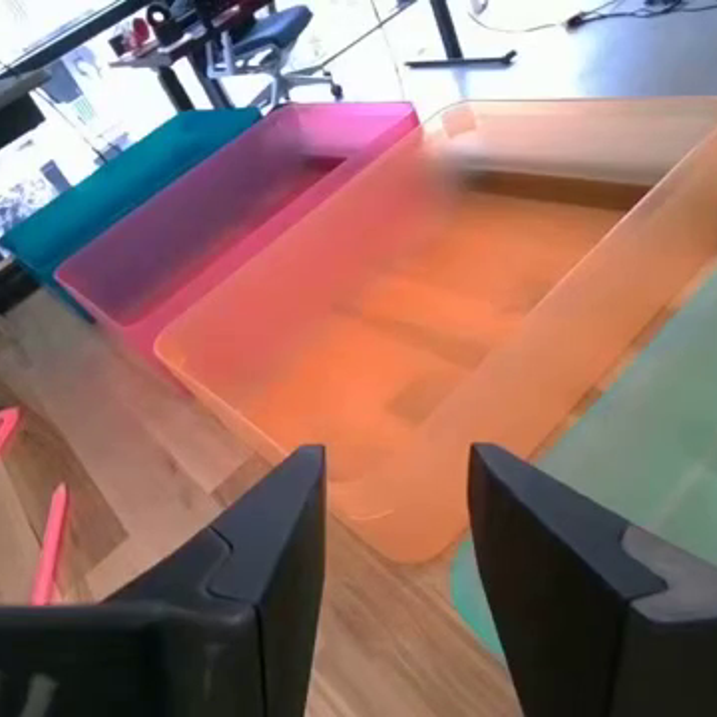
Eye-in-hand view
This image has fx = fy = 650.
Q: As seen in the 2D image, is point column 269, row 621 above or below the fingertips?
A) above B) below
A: B
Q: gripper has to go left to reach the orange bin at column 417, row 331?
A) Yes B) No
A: B
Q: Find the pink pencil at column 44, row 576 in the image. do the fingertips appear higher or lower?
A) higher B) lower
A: A
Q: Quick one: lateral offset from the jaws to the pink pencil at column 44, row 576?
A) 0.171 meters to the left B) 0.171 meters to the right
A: A
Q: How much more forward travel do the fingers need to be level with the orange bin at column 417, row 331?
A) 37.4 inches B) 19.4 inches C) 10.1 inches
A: C
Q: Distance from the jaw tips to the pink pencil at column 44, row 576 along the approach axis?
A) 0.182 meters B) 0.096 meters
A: A
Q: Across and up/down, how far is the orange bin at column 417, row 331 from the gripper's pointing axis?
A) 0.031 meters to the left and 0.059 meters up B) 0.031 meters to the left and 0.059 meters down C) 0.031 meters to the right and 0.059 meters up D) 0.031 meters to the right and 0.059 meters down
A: D
